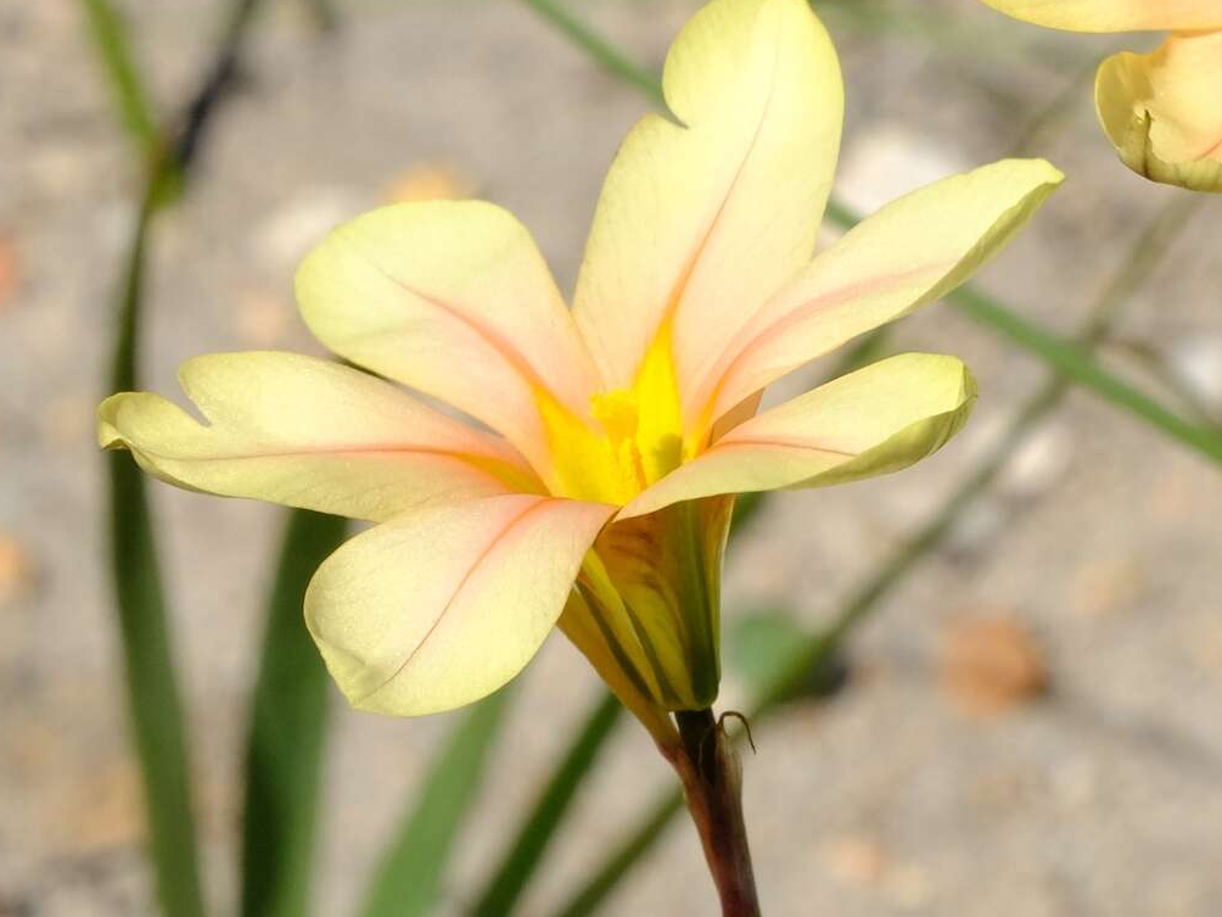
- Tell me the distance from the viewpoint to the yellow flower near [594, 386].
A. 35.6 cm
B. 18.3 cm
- B
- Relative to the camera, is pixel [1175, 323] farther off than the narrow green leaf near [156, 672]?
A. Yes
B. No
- A
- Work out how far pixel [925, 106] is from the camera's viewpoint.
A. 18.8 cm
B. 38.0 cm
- B
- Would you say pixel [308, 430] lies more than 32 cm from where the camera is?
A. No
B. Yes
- A
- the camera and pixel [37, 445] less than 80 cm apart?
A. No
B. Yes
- B
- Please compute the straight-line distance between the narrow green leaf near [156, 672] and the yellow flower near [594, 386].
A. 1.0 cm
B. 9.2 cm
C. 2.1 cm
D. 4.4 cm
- B
